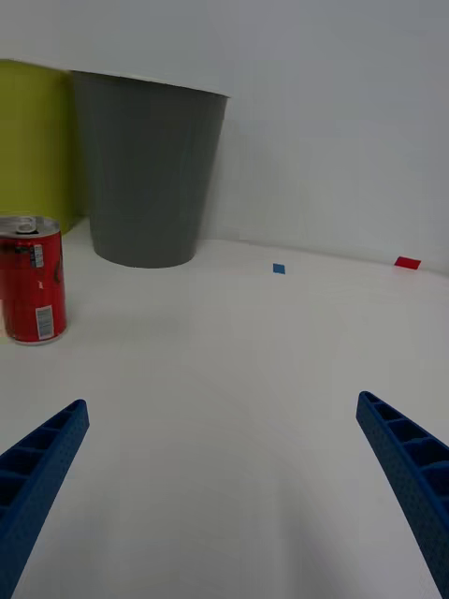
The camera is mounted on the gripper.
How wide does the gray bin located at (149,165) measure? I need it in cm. About 16.0 centimetres.
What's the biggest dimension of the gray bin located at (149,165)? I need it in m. My estimate is 0.227 metres.
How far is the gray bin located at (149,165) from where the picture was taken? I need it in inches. Around 17.3 inches.
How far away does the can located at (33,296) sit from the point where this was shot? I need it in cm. 30.2 centimetres from the camera.
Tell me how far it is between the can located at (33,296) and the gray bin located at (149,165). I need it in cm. Somewhere around 22.1 centimetres.
